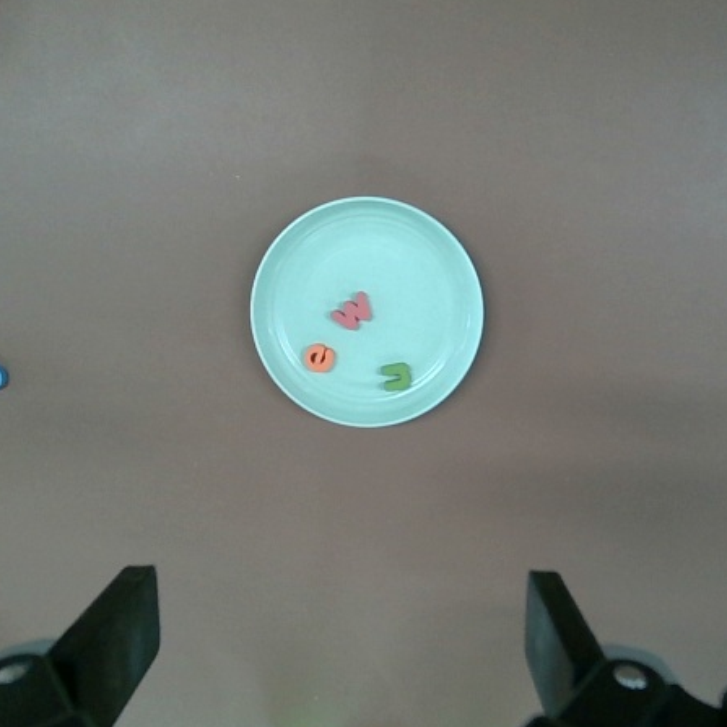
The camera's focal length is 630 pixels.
the depth at the blue plate @ (376, 248)? I need it in cm.
54.7

How far left or right should I steer the arm to line up with the blue plate @ (376, 248)? I need it in cm. Use signs: + is left.
-0.3

Which vertical adjustment, up or down in the camera picture, aims the jaws straight at the blue plate @ (376, 248)?
up

